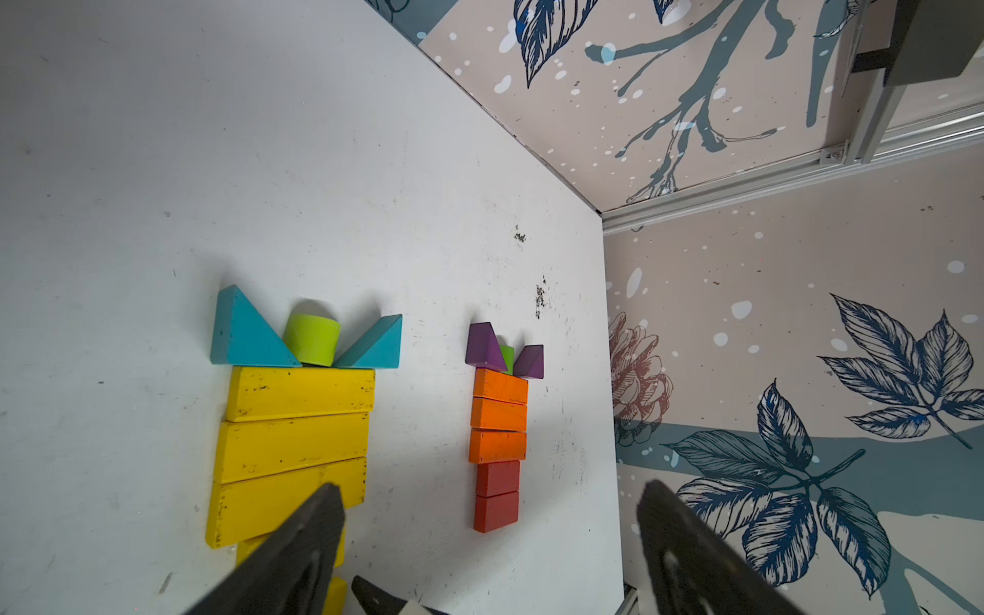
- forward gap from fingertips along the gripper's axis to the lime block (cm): 13.6
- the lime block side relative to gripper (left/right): left
